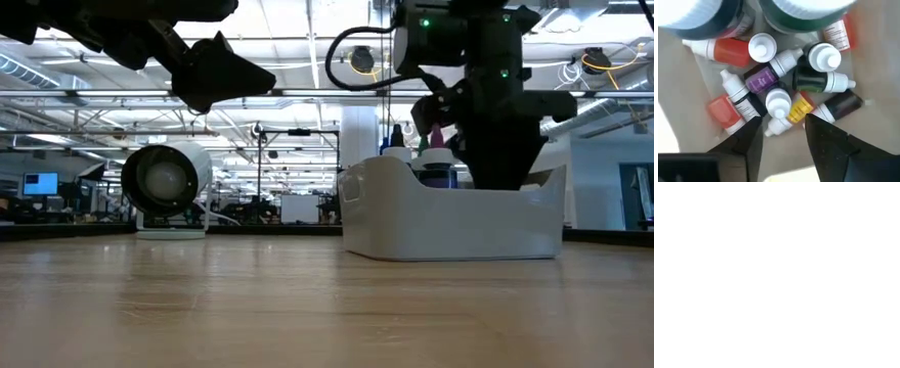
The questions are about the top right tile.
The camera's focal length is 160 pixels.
Is the spot at pixel x=746, y=134 or the spot at pixel x=749, y=29 the nearer one?
spot at pixel x=746, y=134
need distance the spot at pixel x=711, y=163 to the yellow-labelled small bottle at x=798, y=110
Measure in inches. Roughly is fine.
4
How far is the yellow-labelled small bottle at x=798, y=110 from where the picture was taken, in inches? Roughly is fine.
5
Distance between the spot at pixel x=850, y=56 and the spot at pixel x=670, y=139 please
Measure in inches. Roughly is fine.
7
Looking at this photo, what's the depth of the spot at pixel x=670, y=139, in inches? Roughly is fine.
6
Please report the distance between the lens and the spot at pixel x=850, y=56. Measure in inches. Roughly is fine.
5
Which of these is closer to the viewer: the spot at pixel x=711, y=163 or the spot at pixel x=681, y=128?
spot at pixel x=711, y=163
